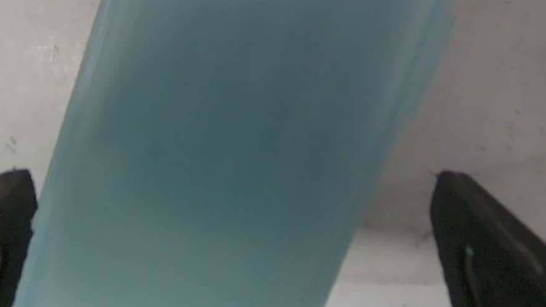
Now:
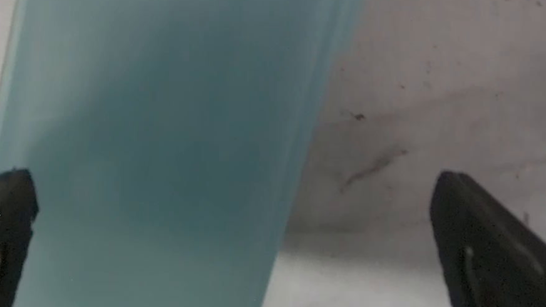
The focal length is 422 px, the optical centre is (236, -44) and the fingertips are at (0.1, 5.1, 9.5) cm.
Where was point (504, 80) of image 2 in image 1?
out of view
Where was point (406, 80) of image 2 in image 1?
[487, 143]
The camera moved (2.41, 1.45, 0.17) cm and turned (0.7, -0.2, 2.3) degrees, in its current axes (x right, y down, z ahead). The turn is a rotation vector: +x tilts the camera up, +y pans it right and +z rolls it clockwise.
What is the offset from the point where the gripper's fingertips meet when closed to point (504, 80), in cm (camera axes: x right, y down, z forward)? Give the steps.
In image 1: out of view, so can't triangulate
Depth ≈ 10.4 cm
Right of the camera ≈ 6.6 cm
Down from the camera ≈ 2.9 cm
From the fingertips = (right, down, depth) - fingertips = (6.6, 2.9, 10.4) - (0.1, 5.1, 9.5) = (6.5, -2.2, 0.9) cm
If I closed now, would that point be between the fingertips? no
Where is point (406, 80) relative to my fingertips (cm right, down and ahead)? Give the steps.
In image 1: (487, 143)
Lens distortion: small
With the camera's turn undone = (487, 143) rotated by (-0.7, 0.2, -2.3) degrees = (498, 139)
Disparity in x = 498 - 406 = 92 px
Pixels from centre = 498 - 236 = 262 px
Depth = (focal length * move right - pixels from centre * move ahead) / disparity = (422 * 2.41 - 262 * 0.17) / 92 = (1017.02 - 44.54) / 92 = 972.48 / 92 = 10.6 cm
Right of the camera ≈ 4.3 cm
Down from the camera ≈ 2.9 cm
From the fingertips = (right, down, depth) - fingertips = (4.3, 2.9, 10.6) - (0.1, 5.1, 9.5) = (4.2, -2.2, 1.1) cm
If I closed now, would that point be between the fingertips? no
